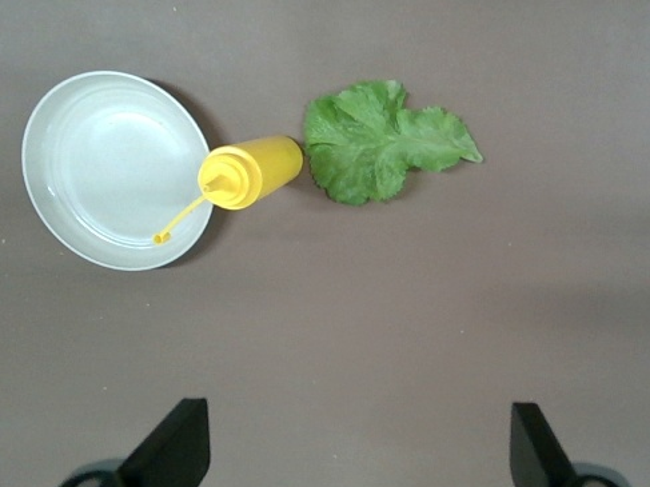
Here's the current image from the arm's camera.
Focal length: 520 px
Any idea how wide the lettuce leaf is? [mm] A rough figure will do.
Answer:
For the lettuce leaf, the width is 100 mm.
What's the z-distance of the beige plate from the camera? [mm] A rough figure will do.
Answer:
The beige plate appears at a camera distance of 527 mm.
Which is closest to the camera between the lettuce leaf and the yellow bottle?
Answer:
For the lettuce leaf versus the yellow bottle, closer to the camera is the yellow bottle.
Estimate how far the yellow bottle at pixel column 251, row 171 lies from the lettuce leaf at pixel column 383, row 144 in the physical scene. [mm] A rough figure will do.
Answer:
As the crow flies, the lettuce leaf to the yellow bottle is 151 mm.
